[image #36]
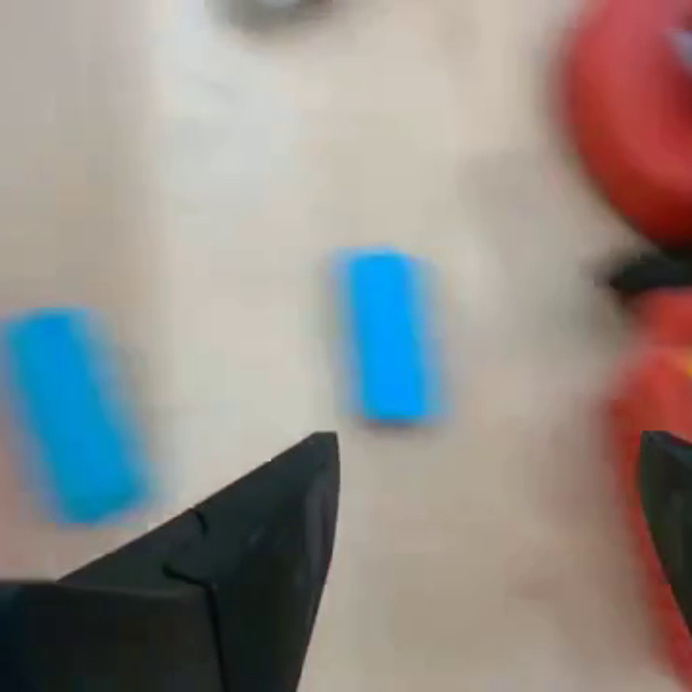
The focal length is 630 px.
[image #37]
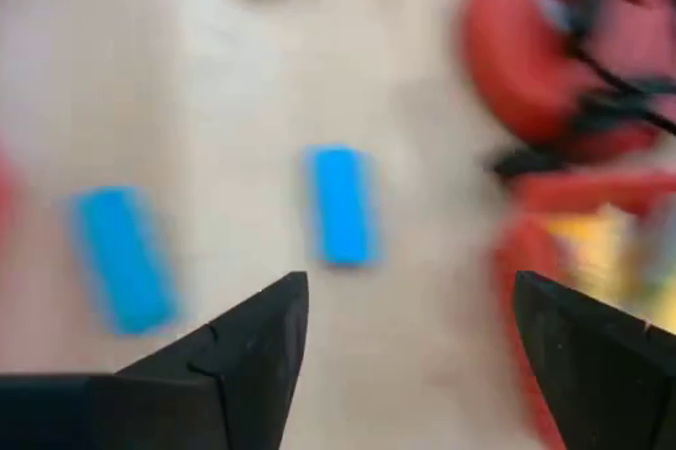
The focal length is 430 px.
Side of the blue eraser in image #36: left.
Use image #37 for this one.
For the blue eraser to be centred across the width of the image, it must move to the right.
